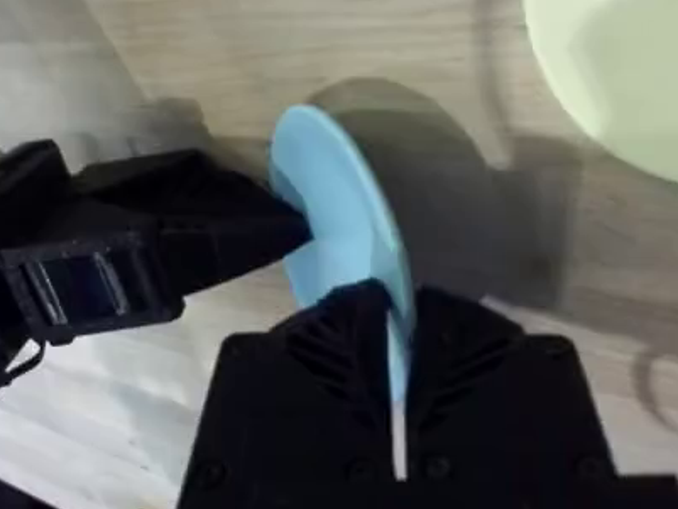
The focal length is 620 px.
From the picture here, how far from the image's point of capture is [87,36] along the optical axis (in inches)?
11.46

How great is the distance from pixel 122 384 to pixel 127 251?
260mm

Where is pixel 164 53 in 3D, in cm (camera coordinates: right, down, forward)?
(-7.4, -8.6, 27.0)

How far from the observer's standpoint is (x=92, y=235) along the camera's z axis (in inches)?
8.41

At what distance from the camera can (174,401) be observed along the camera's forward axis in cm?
41.7

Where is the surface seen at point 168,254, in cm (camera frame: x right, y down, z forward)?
(-5.9, 0.0, 22.2)

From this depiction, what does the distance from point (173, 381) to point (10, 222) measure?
0.20 meters

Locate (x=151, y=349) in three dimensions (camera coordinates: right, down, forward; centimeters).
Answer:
(-11.7, 5.9, 39.9)

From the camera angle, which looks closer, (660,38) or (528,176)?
(660,38)

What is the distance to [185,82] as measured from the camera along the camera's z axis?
272 mm

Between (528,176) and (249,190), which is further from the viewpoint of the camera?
(249,190)

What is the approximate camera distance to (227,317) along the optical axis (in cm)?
34.0

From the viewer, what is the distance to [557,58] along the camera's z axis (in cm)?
17.6

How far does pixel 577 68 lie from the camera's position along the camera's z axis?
174 millimetres

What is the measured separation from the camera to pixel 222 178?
271 mm

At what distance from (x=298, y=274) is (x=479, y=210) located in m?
0.08

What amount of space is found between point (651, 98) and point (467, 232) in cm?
8.2

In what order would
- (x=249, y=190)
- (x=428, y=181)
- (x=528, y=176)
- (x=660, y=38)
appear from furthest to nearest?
(x=249, y=190), (x=428, y=181), (x=528, y=176), (x=660, y=38)

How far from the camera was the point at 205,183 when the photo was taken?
0.880 feet

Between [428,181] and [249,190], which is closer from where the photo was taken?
[428,181]

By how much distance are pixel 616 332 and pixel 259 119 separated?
16.3 centimetres

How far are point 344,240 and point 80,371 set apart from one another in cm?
31.7

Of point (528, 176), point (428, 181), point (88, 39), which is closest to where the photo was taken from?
point (528, 176)
